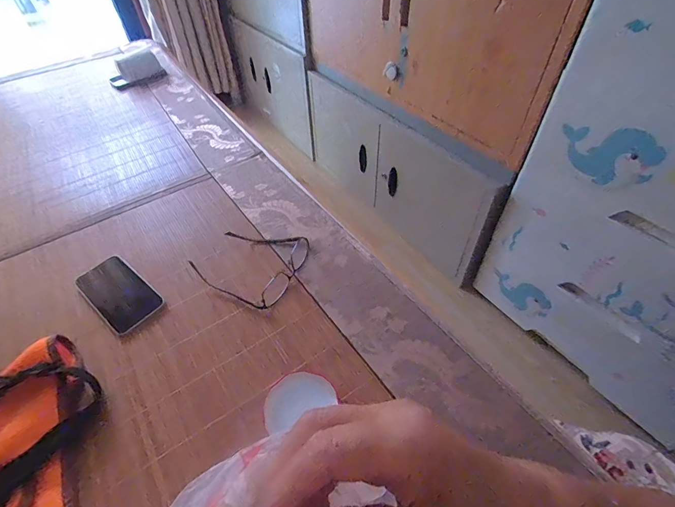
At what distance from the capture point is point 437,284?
1.148 metres

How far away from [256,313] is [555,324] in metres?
0.765

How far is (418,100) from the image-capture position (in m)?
0.922

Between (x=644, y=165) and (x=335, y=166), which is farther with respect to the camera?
(x=335, y=166)

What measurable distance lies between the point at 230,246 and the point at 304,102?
3.436 feet

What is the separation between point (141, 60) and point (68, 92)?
0.232 metres

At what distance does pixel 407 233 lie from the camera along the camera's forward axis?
120.2 centimetres

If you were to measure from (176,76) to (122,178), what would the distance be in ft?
1.556

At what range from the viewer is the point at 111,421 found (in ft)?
1.270

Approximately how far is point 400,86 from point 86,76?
3.135 feet

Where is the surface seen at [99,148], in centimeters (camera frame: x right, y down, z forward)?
(-54.3, -23.7, 79.7)

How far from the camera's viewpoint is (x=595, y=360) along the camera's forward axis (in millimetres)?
823

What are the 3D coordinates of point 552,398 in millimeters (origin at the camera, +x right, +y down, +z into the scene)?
(557, 377, 924)

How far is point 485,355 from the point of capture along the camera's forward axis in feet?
3.368

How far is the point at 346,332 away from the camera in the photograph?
0.454 metres

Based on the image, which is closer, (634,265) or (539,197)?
(634,265)

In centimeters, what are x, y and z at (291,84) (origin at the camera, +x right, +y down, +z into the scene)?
(-19.1, -69.0, 145.4)

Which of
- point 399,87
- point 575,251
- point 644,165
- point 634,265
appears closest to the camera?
point 644,165

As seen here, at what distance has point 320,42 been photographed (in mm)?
1182

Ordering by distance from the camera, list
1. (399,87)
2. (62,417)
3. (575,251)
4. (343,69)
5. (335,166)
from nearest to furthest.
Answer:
(62,417), (575,251), (399,87), (343,69), (335,166)

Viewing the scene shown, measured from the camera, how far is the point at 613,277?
2.311 feet

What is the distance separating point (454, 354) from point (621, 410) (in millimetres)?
704

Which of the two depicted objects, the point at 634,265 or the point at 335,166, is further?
the point at 335,166
